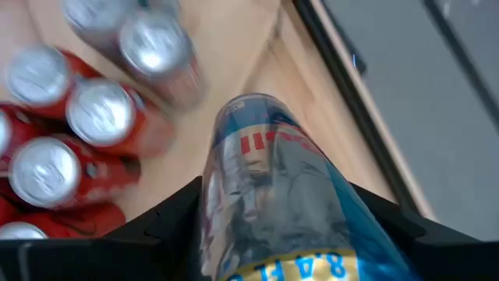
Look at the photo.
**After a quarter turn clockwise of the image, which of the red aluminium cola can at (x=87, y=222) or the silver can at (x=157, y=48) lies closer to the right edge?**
the silver can

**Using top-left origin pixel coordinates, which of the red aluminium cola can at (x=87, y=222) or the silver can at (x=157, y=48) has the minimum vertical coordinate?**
the silver can

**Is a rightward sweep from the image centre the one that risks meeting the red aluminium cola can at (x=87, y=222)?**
no

